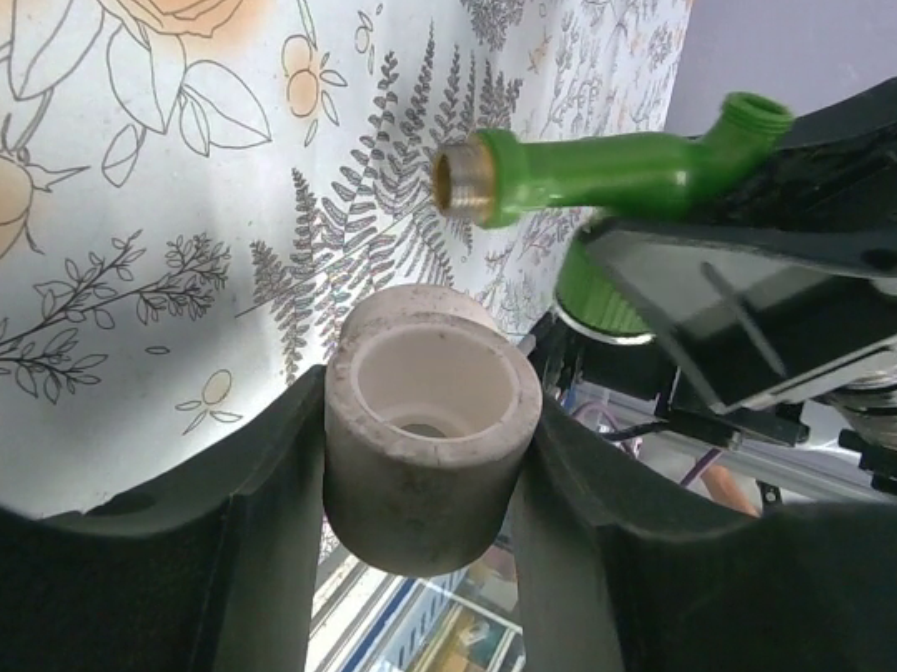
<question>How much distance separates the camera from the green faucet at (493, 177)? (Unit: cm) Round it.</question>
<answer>Roughly 17 cm</answer>
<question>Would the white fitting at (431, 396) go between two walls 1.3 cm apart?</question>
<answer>Nope</answer>
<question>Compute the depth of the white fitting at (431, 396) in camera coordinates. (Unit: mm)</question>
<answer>Roughly 121 mm</answer>
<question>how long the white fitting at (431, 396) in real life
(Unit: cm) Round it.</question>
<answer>Roughly 5 cm</answer>
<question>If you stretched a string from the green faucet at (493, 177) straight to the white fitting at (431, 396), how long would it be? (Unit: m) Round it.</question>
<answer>Roughly 0.07 m</answer>
